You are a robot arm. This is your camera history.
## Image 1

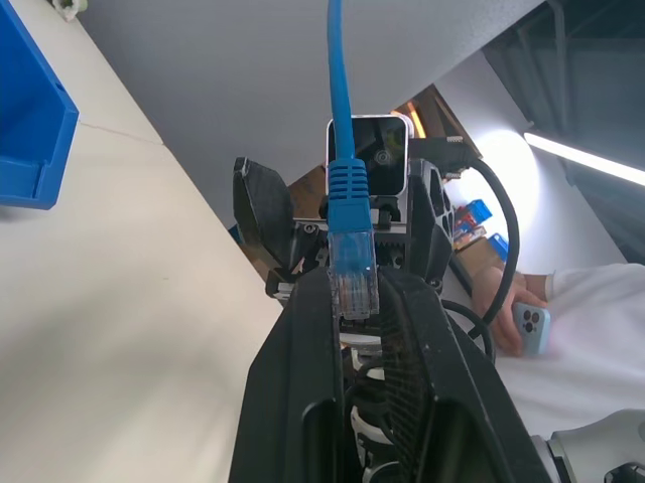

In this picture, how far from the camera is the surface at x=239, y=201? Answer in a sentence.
The surface at x=239, y=201 lies at roughly 0.163 meters from the camera.
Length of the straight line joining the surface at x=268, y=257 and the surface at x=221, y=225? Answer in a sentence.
The 3D distance between the surface at x=268, y=257 and the surface at x=221, y=225 comes to 0.501 meters.
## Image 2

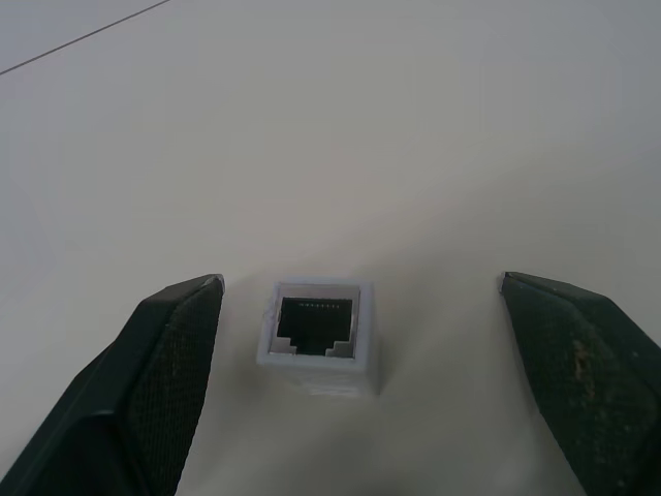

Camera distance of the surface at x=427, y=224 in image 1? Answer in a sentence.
The depth of the surface at x=427, y=224 in image 1 is 0.181 meters.
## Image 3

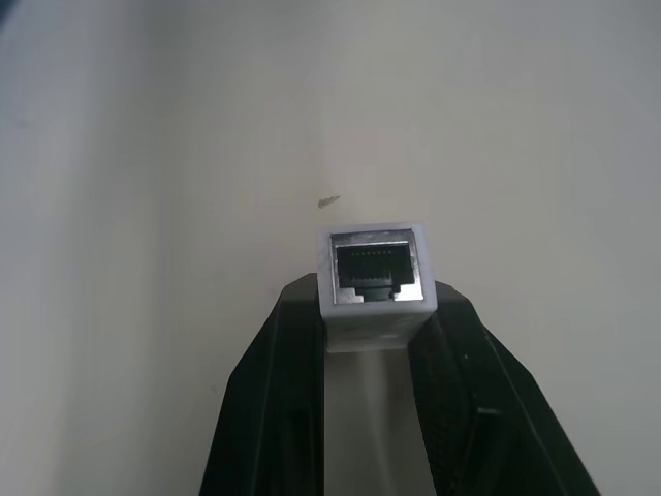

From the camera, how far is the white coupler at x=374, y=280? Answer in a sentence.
The distance between the lens and the white coupler at x=374, y=280 is 0.076 meters.
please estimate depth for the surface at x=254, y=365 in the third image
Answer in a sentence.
In camera coordinates, the surface at x=254, y=365 in the third image has a depth of 0.066 meters.
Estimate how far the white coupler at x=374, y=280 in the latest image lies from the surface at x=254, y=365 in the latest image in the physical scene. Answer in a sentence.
Taking depth into account, the surface at x=254, y=365 in the latest image and the white coupler at x=374, y=280 in the latest image are 0.026 meters apart.
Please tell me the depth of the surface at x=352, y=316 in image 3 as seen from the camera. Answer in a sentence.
The surface at x=352, y=316 in image 3 has a depth from the camera of 0.074 meters.
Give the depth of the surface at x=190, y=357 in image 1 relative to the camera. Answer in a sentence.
The distance between the lens and the surface at x=190, y=357 in image 1 is 0.361 meters.
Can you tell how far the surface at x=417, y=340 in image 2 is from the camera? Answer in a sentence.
The camera is separated from the surface at x=417, y=340 in image 2 by 0.099 meters.
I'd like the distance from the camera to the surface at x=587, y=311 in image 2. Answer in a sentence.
From the look of it, the surface at x=587, y=311 in image 2 is 0.069 meters from the camera.
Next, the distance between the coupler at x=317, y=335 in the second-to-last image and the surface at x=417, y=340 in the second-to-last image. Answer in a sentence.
Taking depth into account, the coupler at x=317, y=335 in the second-to-last image and the surface at x=417, y=340 in the second-to-last image are 0.028 meters apart.
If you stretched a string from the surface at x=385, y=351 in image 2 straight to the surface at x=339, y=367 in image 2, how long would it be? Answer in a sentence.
The 3D distance between the surface at x=385, y=351 in image 2 and the surface at x=339, y=367 in image 2 comes to 0.025 meters.
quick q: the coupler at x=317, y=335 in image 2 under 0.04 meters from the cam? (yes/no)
No.
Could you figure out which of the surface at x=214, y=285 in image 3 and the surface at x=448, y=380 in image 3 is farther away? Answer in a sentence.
Of the surface at x=214, y=285 in image 3 and the surface at x=448, y=380 in image 3, the camera is farther from the surface at x=214, y=285 in image 3.
